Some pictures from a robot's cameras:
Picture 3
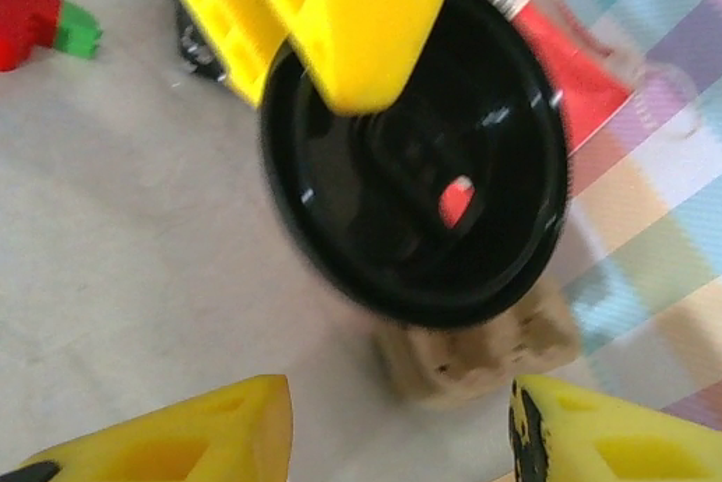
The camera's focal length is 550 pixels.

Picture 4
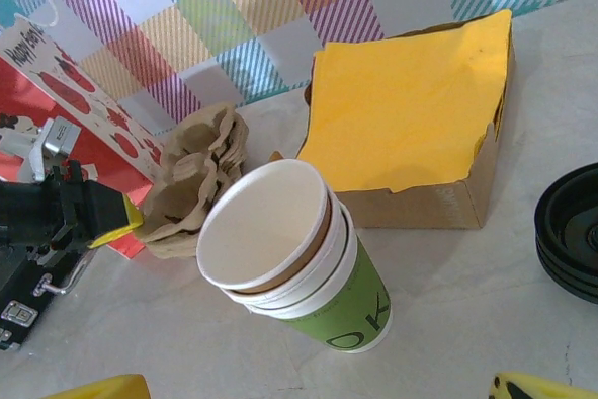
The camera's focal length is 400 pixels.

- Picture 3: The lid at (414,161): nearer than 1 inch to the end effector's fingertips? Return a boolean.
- False
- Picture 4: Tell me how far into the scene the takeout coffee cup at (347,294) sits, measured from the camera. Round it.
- 10 inches.
